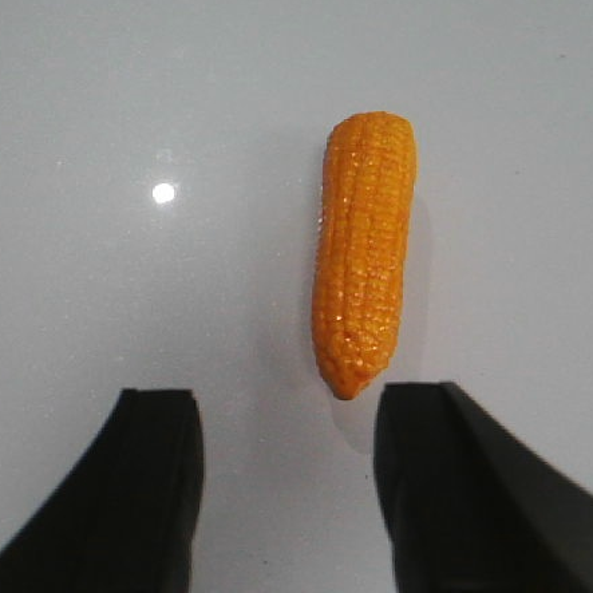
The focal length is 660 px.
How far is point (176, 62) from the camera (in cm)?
38.4
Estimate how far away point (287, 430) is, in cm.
29.1
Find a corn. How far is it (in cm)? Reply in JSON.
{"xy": [370, 157], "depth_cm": 29.8}
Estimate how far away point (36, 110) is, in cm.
37.1
